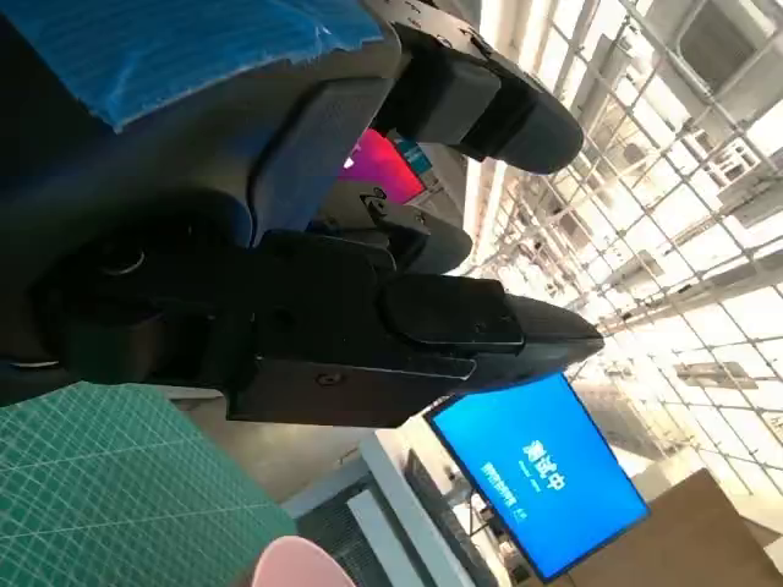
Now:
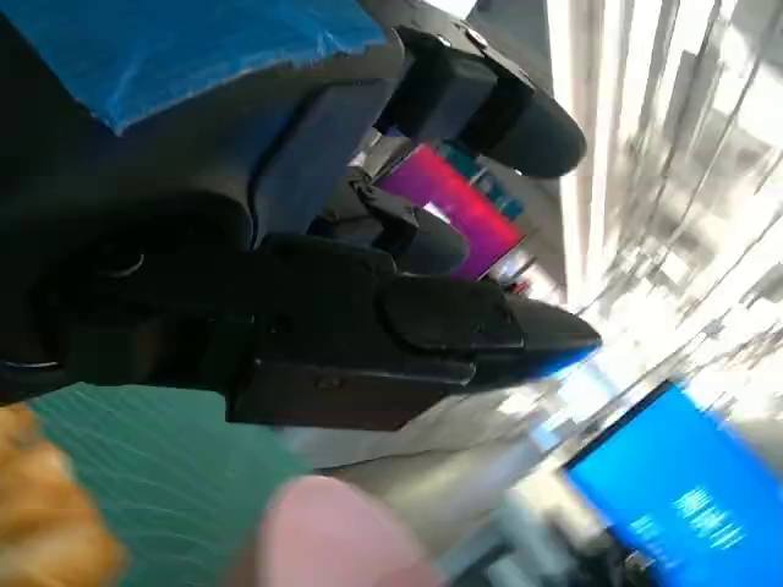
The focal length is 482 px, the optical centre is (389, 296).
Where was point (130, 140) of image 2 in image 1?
on the gripper
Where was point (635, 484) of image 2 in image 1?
[487, 435]
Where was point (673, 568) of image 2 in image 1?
[506, 508]
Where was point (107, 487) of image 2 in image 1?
out of view
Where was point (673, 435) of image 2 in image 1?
[527, 394]
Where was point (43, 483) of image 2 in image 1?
out of view
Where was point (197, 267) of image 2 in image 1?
on the gripper
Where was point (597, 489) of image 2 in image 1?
[453, 437]
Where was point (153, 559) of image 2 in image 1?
out of view
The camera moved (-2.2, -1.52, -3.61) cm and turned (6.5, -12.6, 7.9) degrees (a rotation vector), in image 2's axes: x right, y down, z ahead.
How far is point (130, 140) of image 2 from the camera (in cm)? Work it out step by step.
In image 1: it moves with the camera, so can't triangulate
Estimated depth ~ 5.2 cm
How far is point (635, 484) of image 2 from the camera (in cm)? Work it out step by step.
In image 1: (487, 435)
Lens distortion: small
Without the rotation = (487, 435) rotated by (-6.5, 12.6, -7.9) degrees = (636, 486)
Disparity in y = 486 - 484 = 2 px, too small to triangulate
Estimated depth ~ 104.4 cm
